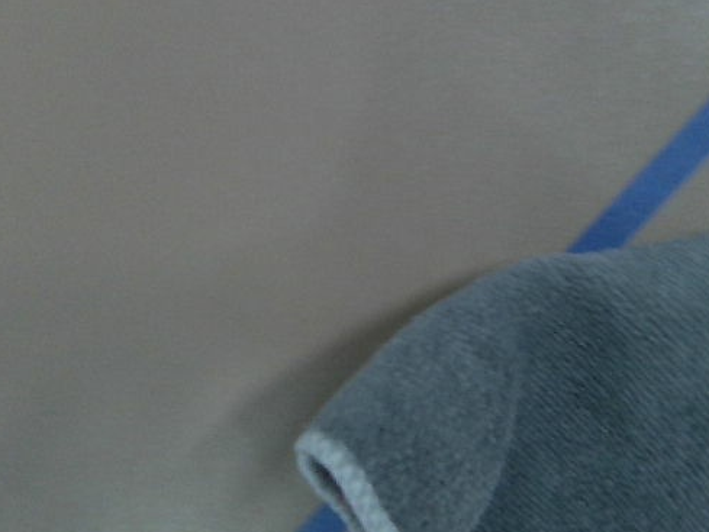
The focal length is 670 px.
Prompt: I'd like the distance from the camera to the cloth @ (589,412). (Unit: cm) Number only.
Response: 16.9

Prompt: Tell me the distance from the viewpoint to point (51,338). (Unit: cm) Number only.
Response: 18.8

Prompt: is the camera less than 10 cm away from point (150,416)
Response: Nope.

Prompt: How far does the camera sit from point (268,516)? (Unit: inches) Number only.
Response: 7.6

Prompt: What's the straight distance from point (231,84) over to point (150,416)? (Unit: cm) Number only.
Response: 9.5

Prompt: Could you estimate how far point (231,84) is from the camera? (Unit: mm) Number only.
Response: 174

